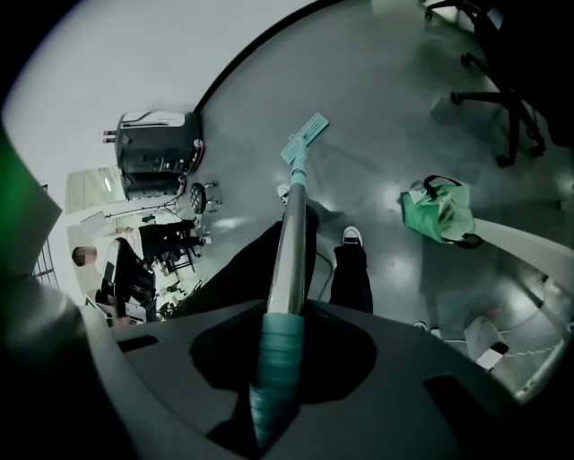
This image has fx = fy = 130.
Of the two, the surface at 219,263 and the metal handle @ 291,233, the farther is the surface at 219,263.
